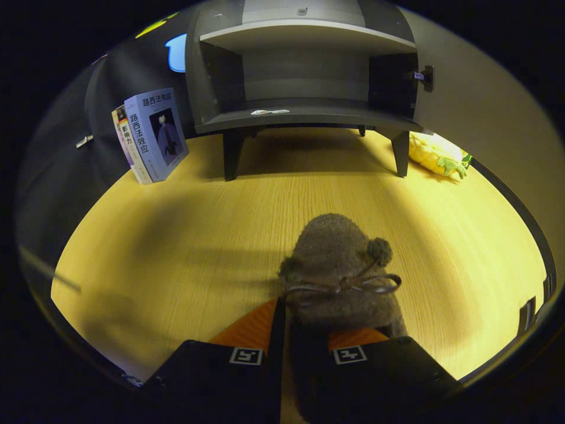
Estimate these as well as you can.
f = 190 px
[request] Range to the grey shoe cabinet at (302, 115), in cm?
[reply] 24 centimetres
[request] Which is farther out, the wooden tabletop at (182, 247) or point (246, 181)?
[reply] Point (246, 181)
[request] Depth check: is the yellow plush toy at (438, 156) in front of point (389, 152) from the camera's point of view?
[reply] Yes
